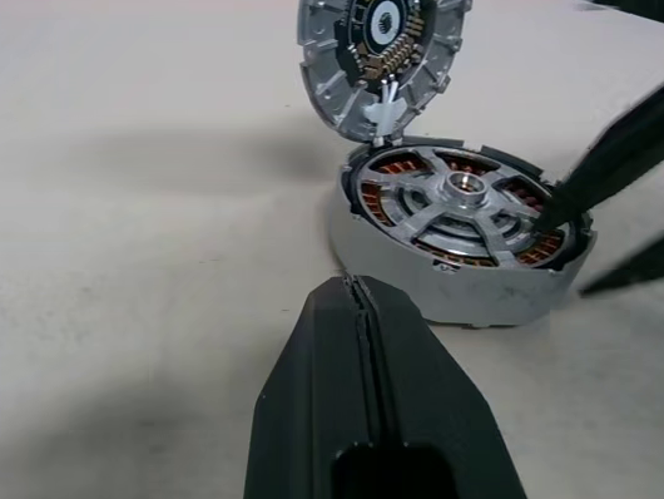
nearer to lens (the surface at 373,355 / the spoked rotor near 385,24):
surface at 373,355
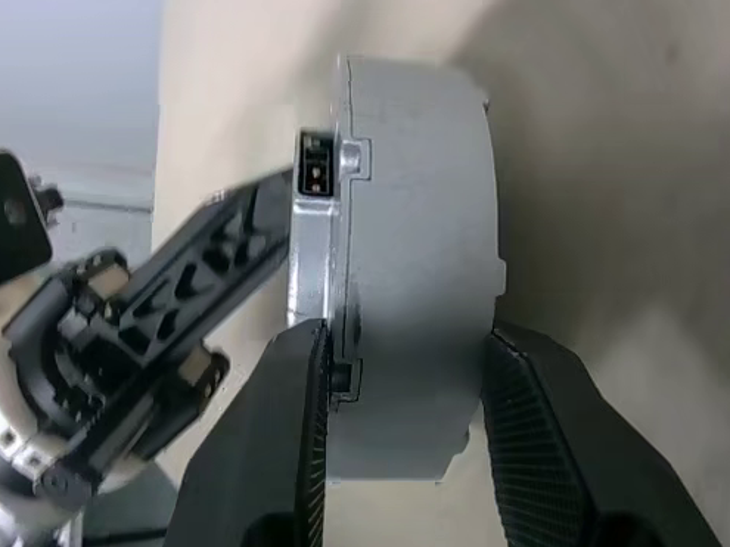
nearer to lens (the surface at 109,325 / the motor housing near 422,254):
motor housing near 422,254
